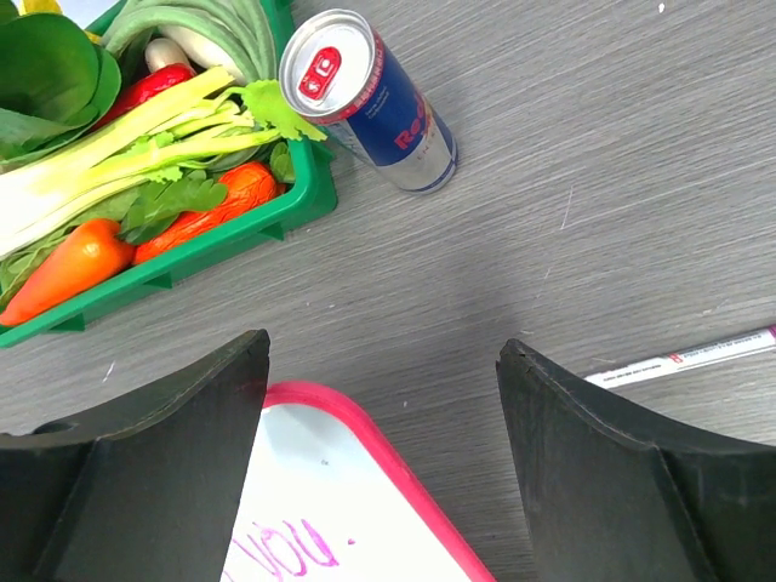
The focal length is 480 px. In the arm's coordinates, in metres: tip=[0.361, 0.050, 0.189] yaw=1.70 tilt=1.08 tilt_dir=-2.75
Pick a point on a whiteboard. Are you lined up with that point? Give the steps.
Whiteboard: at (324, 515)
Going straight down, the gripper lands at: (502, 355)
Gap right in the picture ≈ -0.026 m
Gap up in the picture ≈ -0.057 m
Picture right, in the arm's axes = (cos(yaw), sin(yaw)) = (cos(1.70), sin(1.70)) = (-0.129, 0.992)
Picture up, in the arm's axes = (-sin(yaw), cos(yaw)) = (-0.992, -0.129)
Move = gap right * picture right + gap up * picture up = -0.026 * (-0.129, 0.992) + (-0.057) * (-0.992, -0.129) = (0.060, -0.018) m
Target = tip + move = (0.361, 0.050) + (0.060, -0.018) = (0.421, 0.032) m
Length of the move = sqrt(0.060^2 + (-0.018)^2) = 0.063 m
Lined up (within 0.02 m)? 0.063 >= 0.02, so no
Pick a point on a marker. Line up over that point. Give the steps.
Marker: at (755, 342)
Going straight down, the gripper lands at: (502, 355)
Gap right in the picture ≈ 0.133 m
Gap up in the picture ≈ 0.006 m
Picture right, in the arm's axes = (cos(yaw), sin(yaw)) = (cos(1.70), sin(1.70)) = (-0.129, 0.992)
Picture up, in the arm's axes = (-sin(yaw), cos(yaw)) = (-0.992, -0.129)
Move = gap right * picture right + gap up * picture up = 0.133 * (-0.129, 0.992) + 0.006 * (-0.992, -0.129) = (-0.023, 0.131) m
Target = tip + move = (0.361, 0.050) + (-0.023, 0.131) = (0.338, 0.181) m
Length of the move = sqrt((-0.023)^2 + 0.131^2) = 0.133 m
Lined up to begin with (within 0.02 m)? 0.133 >= 0.02, so no
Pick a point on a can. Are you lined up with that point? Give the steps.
Can: at (343, 79)
Going straight down, the gripper lands at: (502, 355)
Gap right in the picture ≈ -0.038 m
Gap up in the picture ≈ 0.121 m
Picture right, in the arm's axes = (cos(yaw), sin(yaw)) = (cos(1.70), sin(1.70)) = (-0.129, 0.992)
Picture up, in the arm's axes = (-sin(yaw), cos(yaw)) = (-0.992, -0.129)
Move = gap right * picture right + gap up * picture up = -0.038 * (-0.129, 0.992) + 0.121 * (-0.992, -0.129) = (-0.115, -0.053) m
Target = tip + move = (0.361, 0.050) + (-0.115, -0.053) = (0.246, -0.003) m
Length of the move = sqrt((-0.115)^2 + (-0.053)^2) = 0.127 m
Lined up (within 0.02 m)? 0.127 >= 0.02, so no
